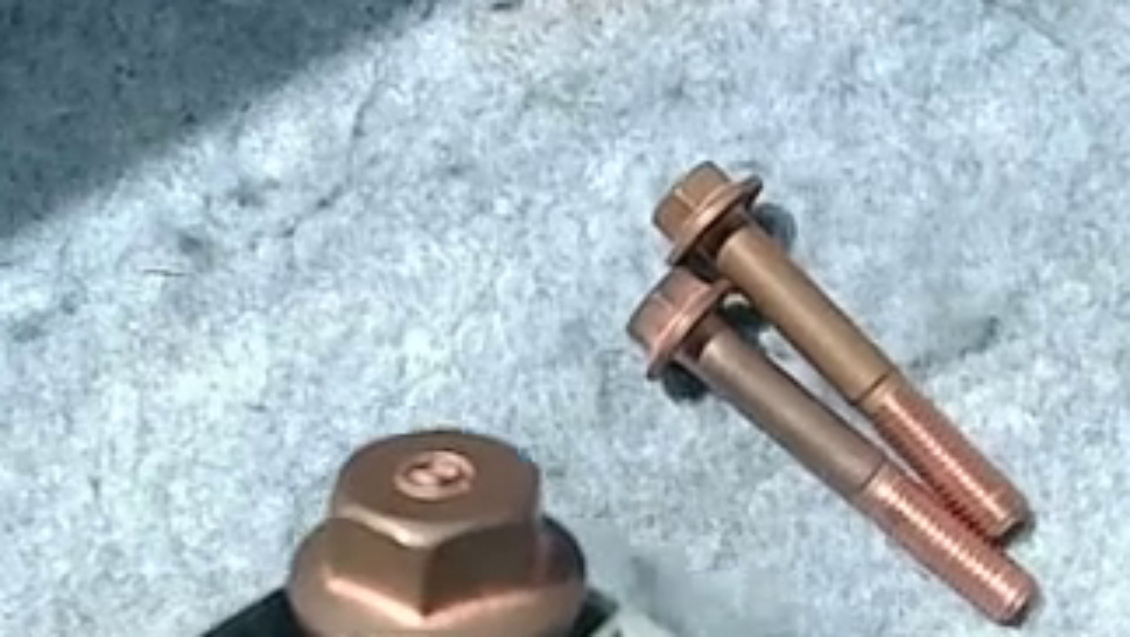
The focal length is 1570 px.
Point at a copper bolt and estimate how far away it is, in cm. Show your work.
Position in the image: (708, 218)
Edges: (676, 183), (1020, 527)
Size in pixels = √((1020 - 676)² + (527 - 183)²) = 486 px
Physical size ≈ 7.6 cm
Depth = focal length · physical size / size in pixels = 1570 · 7.6 / 486 = 24.6 cm
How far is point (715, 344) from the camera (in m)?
0.25
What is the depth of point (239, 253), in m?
0.28
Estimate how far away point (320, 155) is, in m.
0.28
